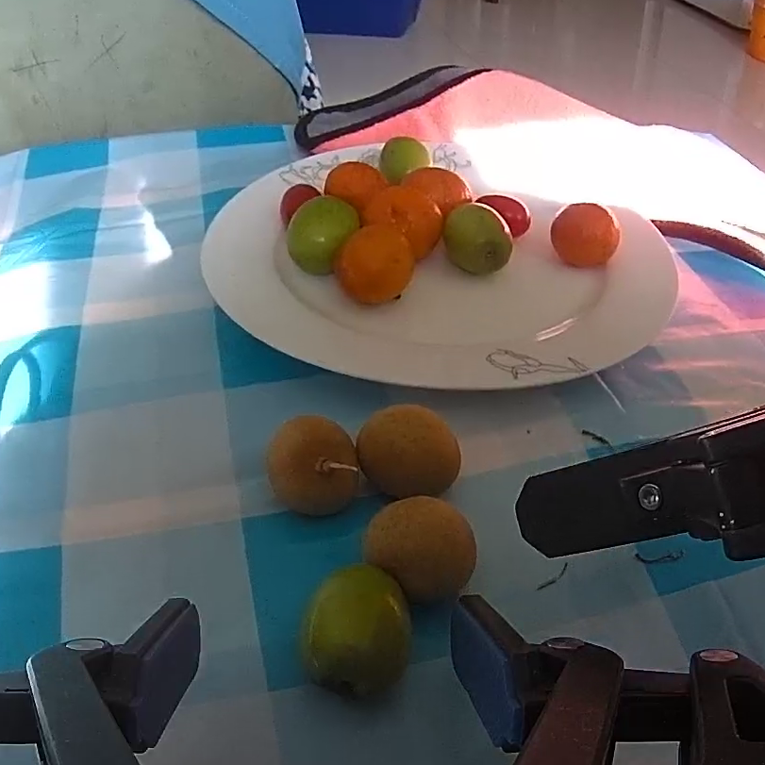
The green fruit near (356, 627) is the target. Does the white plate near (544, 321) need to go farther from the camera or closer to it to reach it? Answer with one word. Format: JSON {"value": "closer"}
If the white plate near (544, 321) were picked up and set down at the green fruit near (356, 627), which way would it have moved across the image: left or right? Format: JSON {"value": "left"}
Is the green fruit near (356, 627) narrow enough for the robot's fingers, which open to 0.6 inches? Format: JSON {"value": false}
